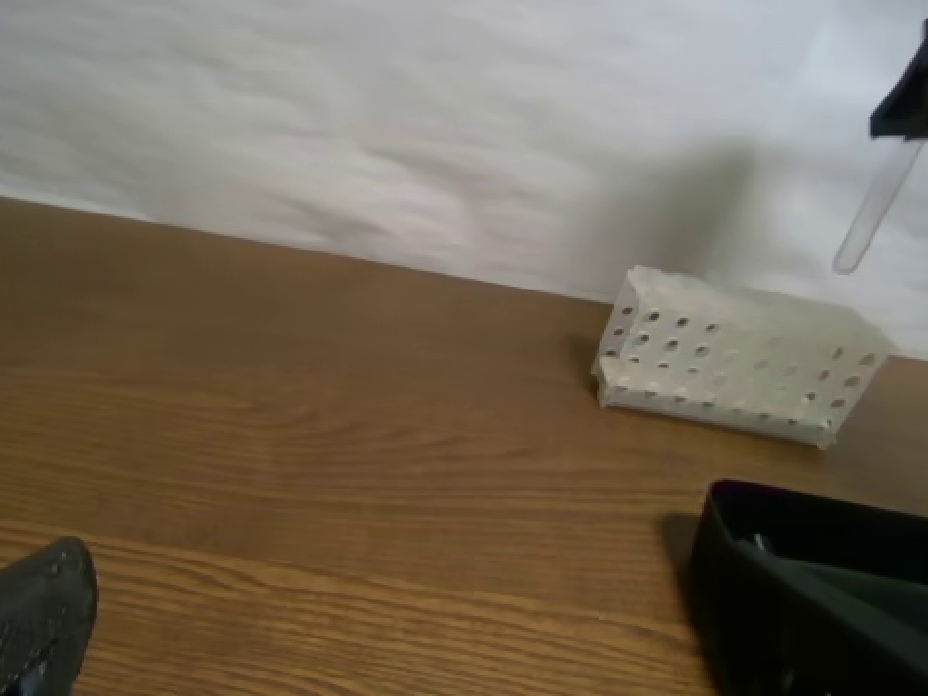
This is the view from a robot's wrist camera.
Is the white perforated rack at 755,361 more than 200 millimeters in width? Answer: No
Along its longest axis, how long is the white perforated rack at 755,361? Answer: The object referred to as the white perforated rack at 755,361 is roughly 193 millimeters long.
